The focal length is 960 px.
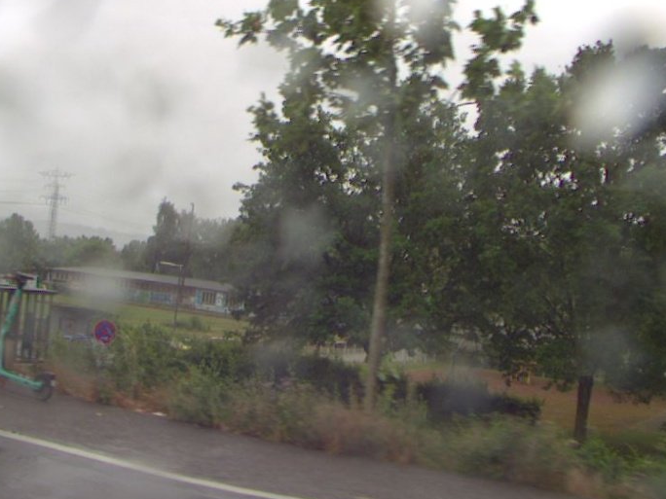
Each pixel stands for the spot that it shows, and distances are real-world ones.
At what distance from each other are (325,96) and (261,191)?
2637 cm

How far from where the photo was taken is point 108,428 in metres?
8.58

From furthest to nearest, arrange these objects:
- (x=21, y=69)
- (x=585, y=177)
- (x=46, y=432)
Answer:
(x=585, y=177)
(x=21, y=69)
(x=46, y=432)

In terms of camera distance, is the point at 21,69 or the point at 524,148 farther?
the point at 524,148

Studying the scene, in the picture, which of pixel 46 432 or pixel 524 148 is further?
pixel 524 148

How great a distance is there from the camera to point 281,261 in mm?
37862

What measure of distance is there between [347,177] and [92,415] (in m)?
32.1

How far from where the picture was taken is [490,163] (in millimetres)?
36831

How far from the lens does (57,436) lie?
790 cm

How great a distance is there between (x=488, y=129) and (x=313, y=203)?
7425 mm

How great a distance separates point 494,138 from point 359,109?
26565mm

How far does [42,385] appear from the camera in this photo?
949 centimetres

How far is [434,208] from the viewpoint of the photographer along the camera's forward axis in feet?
117

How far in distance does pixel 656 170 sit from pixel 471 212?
20.9ft

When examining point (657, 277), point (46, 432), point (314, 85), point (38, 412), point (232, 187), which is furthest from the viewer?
point (232, 187)

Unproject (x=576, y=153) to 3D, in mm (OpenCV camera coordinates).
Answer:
(9864, -3788, 41416)

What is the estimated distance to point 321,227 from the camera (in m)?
38.7

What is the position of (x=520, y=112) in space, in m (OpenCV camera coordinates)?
(1.88, -1.34, 10.24)

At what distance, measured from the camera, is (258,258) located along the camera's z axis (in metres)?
39.2

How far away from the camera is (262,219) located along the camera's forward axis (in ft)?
120

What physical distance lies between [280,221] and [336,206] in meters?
2.16

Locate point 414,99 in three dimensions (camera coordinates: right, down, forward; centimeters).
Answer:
(81, -148, 1016)

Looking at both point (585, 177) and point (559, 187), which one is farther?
point (559, 187)
